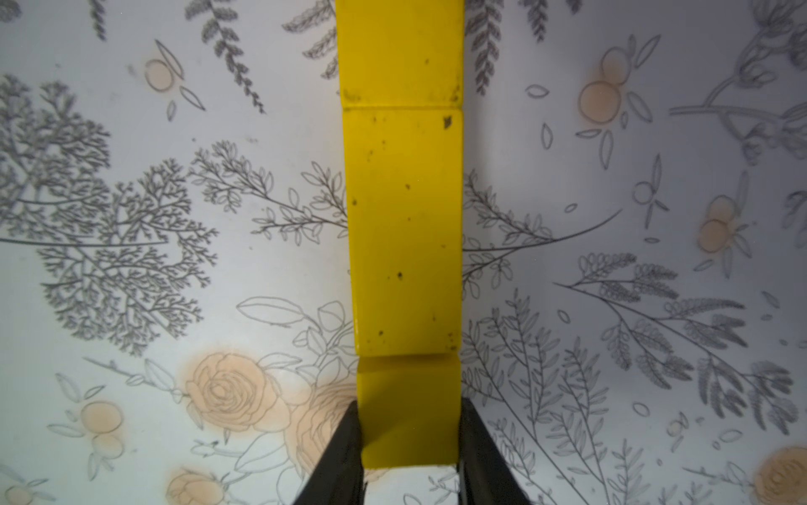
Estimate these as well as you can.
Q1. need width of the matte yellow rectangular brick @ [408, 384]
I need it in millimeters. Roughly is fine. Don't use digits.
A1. Twenty-nine millimetres.

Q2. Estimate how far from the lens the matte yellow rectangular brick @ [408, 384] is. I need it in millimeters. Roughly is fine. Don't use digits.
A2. Seventy-nine millimetres.

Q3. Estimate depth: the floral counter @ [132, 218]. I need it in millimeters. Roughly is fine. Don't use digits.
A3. Eighty-five millimetres.

